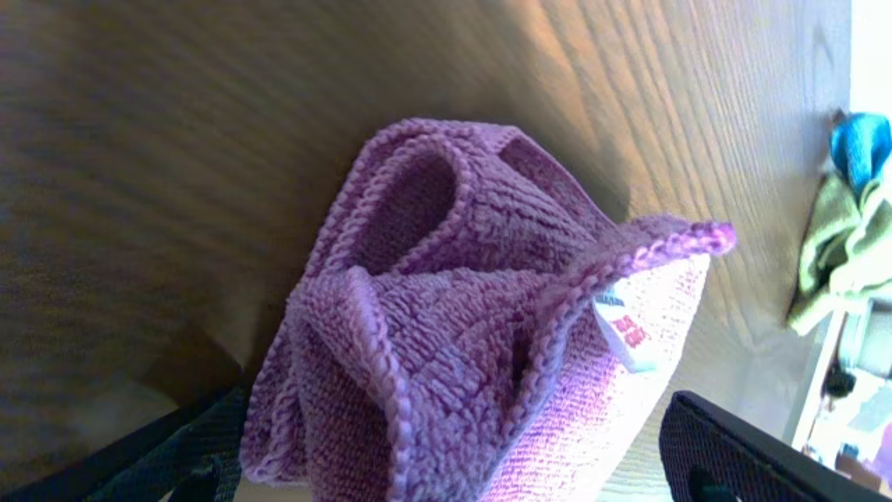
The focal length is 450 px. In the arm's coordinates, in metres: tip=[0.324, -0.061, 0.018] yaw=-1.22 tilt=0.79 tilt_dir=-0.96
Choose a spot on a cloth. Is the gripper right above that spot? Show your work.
Cloth: at (448, 391)
Going straight down, the gripper lands at: (358, 357)
Gap right in the image ≈ -0.015 m (measured parallel to the ground, though from here the point appears right of the landing spot)
Gap up in the image ≈ 0.019 m (measured parallel to the ground, though from here the point appears below the landing spot)
Image right, in the arm's axes = (cos(yaw), sin(yaw)) = (cos(-1.22), sin(-1.22)) = (0.344, -0.939)
Image up, in the arm's axes = (-sin(yaw), cos(yaw)) = (0.939, 0.344)
Move = gap right * image right + gap up * image up = -0.015 * (0.344, -0.939) + 0.019 * (0.939, 0.344) = (0.013, 0.021) m
Target = tip + move = (0.324, -0.061) + (0.013, 0.021) = (0.337, -0.040) m
Distance to move = sqrt(0.013^2 + 0.021^2) = 0.025 m
Lined up (within 0.02 m)? 0.025 >= 0.02, so no
